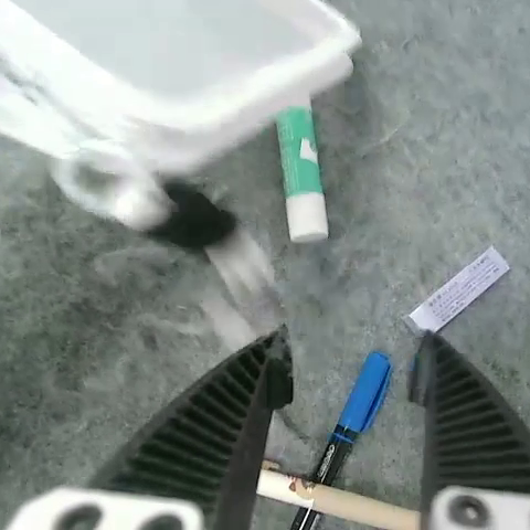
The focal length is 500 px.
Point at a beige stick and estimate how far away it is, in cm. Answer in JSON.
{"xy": [339, 506], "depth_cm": 22.0}
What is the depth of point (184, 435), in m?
0.092
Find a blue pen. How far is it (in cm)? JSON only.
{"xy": [359, 403], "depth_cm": 24.2}
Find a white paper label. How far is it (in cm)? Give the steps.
Pixel: (457, 289)
Opposite edges: (413, 331), (501, 257)
Size in the image = sqrt((501 - 413)^2 + (331 - 257)^2) = 115 px
True size ≈ 6.5 cm
Distance from the camera = focal length * true size / size in the image = 500 * 6.5 / 115 = 28.3 cm
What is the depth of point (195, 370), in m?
0.244
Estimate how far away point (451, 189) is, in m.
0.280
